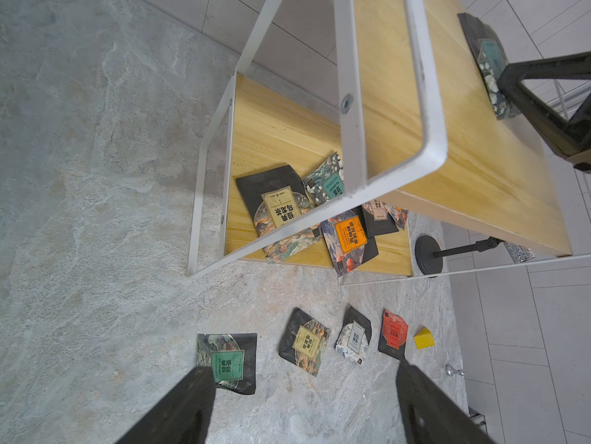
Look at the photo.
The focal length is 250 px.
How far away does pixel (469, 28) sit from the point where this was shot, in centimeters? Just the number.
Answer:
22.7
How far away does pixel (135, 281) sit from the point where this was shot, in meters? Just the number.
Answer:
0.320
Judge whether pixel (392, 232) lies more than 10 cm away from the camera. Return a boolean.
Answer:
True
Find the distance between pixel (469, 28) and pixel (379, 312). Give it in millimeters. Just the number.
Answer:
459
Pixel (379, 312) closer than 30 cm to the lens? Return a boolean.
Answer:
False
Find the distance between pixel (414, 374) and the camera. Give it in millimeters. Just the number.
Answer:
79
